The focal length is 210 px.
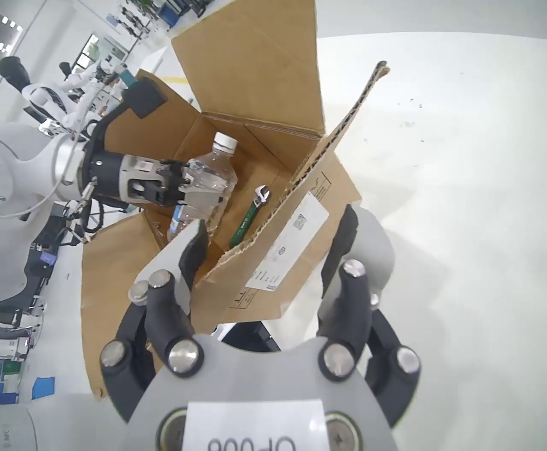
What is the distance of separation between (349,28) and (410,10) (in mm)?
394

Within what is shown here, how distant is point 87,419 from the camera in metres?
0.324

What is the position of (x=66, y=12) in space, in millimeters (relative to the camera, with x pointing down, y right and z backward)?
(-4296, -4170, -3659)

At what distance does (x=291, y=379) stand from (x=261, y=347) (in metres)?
0.303

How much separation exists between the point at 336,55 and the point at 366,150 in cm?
29.1

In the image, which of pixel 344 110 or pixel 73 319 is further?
pixel 73 319

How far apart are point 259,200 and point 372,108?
0.856 feet

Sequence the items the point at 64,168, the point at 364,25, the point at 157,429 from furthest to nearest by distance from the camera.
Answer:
the point at 364,25
the point at 64,168
the point at 157,429

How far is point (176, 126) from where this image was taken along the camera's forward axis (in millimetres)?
396

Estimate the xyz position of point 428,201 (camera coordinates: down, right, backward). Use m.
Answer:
(-0.020, 0.212, -0.257)

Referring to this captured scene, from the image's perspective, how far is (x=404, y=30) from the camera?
3.677 ft

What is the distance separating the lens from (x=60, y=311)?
8.897ft

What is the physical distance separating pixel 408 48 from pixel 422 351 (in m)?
0.482

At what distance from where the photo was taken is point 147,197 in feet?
0.819

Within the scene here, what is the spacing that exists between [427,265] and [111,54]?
666.9 centimetres

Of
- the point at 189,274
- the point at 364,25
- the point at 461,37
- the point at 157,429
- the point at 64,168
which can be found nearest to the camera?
the point at 157,429

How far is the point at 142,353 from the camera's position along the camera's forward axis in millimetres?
72

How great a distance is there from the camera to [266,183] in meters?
0.432

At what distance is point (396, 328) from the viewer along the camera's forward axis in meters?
0.238

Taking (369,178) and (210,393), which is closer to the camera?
(210,393)

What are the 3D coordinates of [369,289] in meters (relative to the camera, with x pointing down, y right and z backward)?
(0.027, 0.039, -0.075)

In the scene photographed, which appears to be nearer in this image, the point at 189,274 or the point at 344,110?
the point at 189,274

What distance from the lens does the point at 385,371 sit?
0.066m
